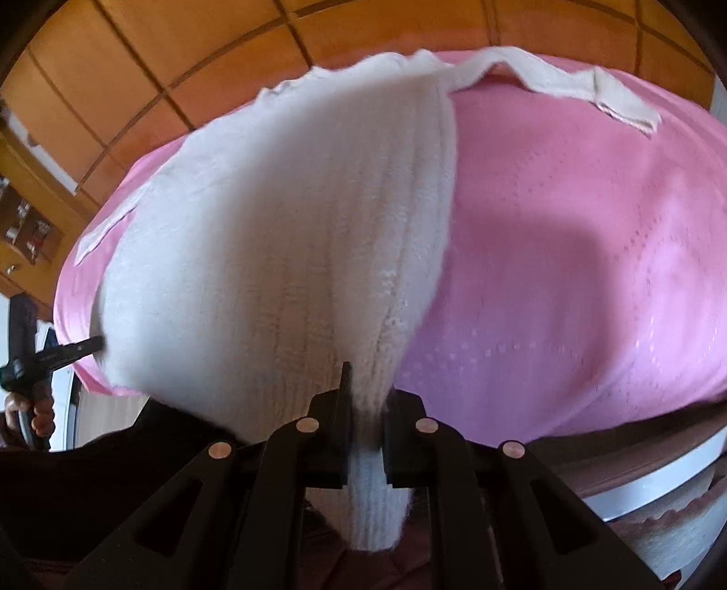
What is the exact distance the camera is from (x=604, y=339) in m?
0.12

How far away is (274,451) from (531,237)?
17.1 cm

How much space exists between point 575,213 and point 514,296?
7.8 centimetres

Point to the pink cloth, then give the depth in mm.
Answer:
[592,270], 129 mm

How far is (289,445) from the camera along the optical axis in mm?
68

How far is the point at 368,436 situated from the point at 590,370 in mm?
131

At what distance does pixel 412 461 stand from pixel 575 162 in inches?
9.17

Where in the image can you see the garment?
(294,224)

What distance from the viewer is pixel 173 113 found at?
482mm

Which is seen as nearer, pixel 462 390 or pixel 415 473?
pixel 415 473

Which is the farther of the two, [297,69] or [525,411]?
[297,69]

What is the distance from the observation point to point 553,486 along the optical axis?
0.05 m

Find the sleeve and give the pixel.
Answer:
(569, 91)

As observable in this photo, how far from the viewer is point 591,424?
4.18 inches

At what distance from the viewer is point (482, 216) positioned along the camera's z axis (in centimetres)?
16.1

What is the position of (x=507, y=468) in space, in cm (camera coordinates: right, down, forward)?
(3.9, 4.6, 5.8)

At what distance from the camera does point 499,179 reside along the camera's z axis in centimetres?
16.6

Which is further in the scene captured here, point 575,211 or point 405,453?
point 575,211

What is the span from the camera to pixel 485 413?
127mm

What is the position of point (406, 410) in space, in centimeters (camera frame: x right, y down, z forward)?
(1.4, 3.8, 8.7)
